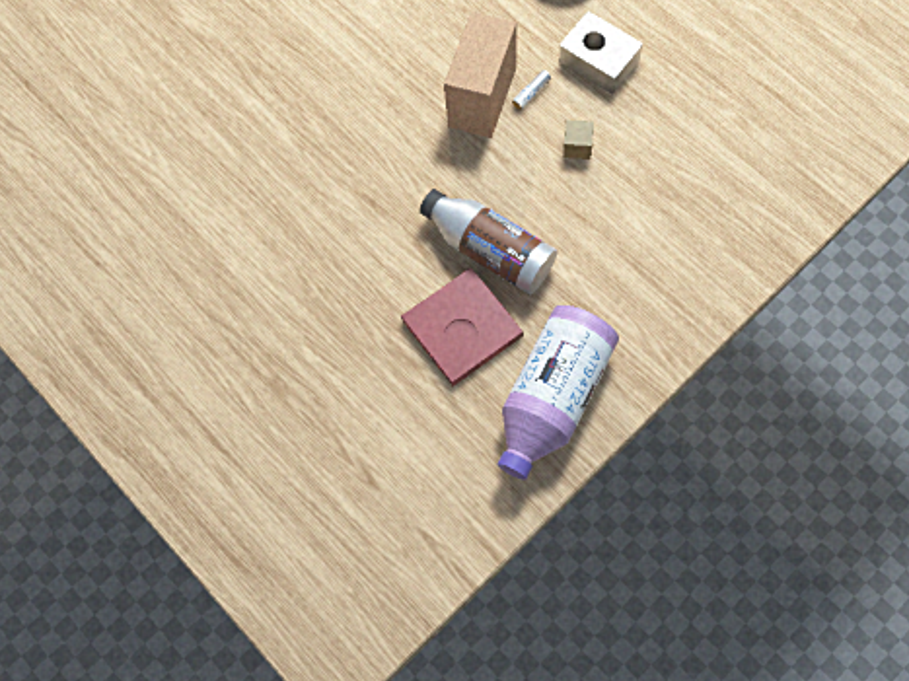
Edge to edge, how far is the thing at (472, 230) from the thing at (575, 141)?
10.6 centimeters
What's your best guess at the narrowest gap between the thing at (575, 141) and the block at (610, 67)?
5.6 centimeters
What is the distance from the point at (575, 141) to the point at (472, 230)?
15.5 centimeters
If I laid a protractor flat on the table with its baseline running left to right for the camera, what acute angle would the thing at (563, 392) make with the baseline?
62 deg
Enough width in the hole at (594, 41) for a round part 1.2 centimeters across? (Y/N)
Y
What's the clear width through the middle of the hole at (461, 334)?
3.3 centimeters
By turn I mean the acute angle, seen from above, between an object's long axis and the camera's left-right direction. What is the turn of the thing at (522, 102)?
49 deg
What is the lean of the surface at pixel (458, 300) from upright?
90 deg
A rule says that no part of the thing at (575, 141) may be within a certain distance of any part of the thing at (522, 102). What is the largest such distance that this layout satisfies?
5.2 centimeters
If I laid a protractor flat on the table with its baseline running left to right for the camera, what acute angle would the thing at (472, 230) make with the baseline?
35 deg
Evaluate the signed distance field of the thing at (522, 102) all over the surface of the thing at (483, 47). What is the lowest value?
0.9 centimeters
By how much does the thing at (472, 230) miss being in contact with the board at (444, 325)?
0.8 centimeters
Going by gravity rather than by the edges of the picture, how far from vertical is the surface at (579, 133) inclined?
90 deg
